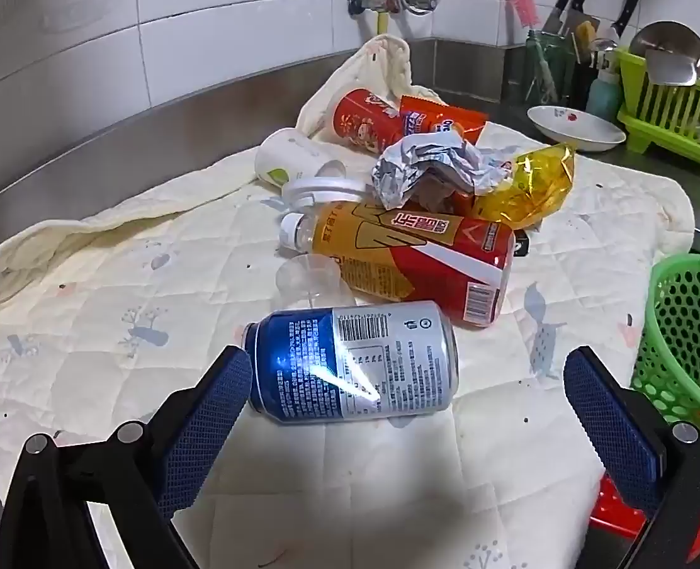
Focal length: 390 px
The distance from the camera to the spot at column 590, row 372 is 8.5 centimetres.
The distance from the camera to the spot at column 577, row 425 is 20.3 centimetres.
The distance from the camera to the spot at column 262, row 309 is 30.0 centimetres.
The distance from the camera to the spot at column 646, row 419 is 6.3 centimetres.
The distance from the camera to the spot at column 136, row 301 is 31.0 centimetres.
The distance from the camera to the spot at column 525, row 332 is 26.3 centimetres.
